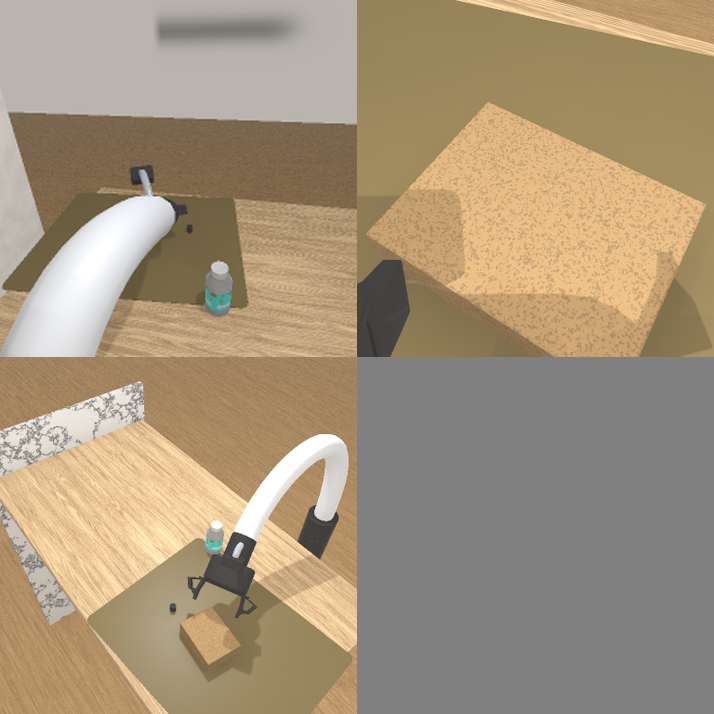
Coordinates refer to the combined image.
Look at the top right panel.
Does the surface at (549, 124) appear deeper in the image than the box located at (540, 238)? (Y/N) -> Y
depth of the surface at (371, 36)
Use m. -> 0.30 meters
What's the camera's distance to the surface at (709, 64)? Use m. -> 0.28 meters
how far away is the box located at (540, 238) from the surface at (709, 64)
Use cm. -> 19 centimeters
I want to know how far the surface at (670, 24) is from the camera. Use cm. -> 179 centimeters
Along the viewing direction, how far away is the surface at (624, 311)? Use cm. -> 15 centimeters
